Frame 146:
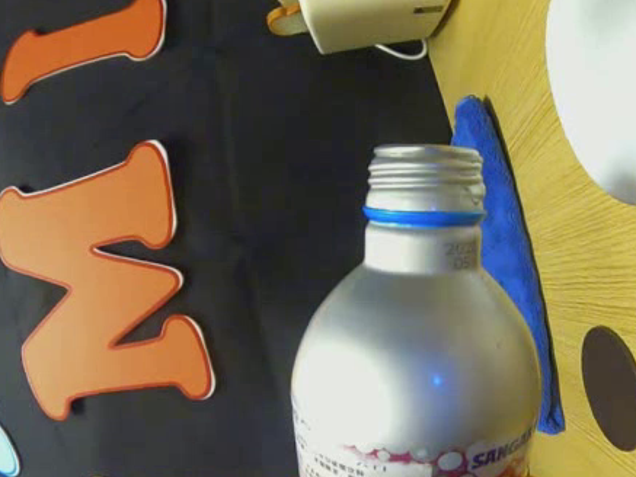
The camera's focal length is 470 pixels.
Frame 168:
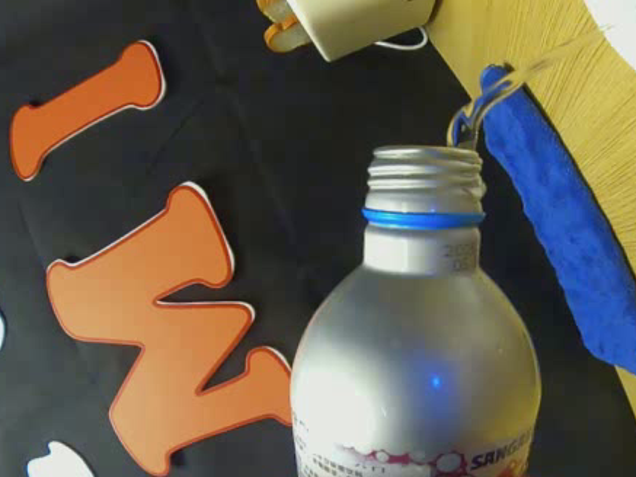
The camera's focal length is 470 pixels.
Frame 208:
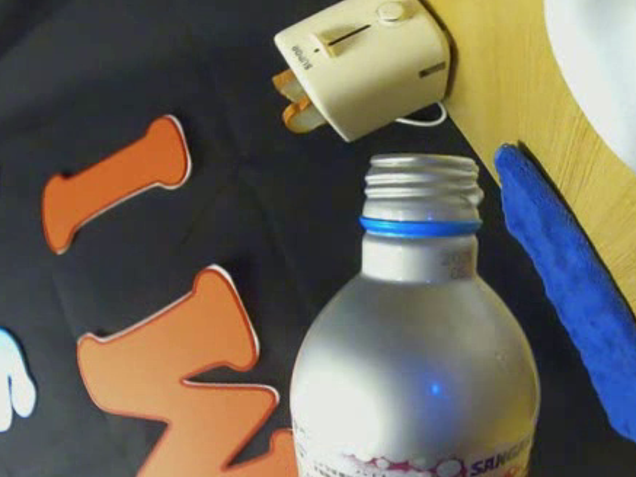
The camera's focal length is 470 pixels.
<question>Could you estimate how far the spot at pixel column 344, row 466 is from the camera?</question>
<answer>3.3 inches</answer>
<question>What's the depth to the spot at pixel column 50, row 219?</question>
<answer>21.9 inches</answer>
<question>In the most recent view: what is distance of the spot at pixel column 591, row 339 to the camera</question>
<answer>11.1 inches</answer>
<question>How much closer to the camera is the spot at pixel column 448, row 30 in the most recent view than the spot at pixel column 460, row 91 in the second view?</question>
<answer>4.6 inches</answer>
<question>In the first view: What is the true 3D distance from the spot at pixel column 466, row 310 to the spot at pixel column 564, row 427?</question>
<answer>10.0 inches</answer>
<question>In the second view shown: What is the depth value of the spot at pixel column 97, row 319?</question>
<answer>17.6 inches</answer>
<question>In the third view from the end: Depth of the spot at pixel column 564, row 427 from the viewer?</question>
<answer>10.2 inches</answer>
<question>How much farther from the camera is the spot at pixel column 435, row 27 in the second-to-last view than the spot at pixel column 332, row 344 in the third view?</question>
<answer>12.0 inches</answer>
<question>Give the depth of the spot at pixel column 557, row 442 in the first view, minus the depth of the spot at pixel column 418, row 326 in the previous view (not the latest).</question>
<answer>7.3 inches</answer>
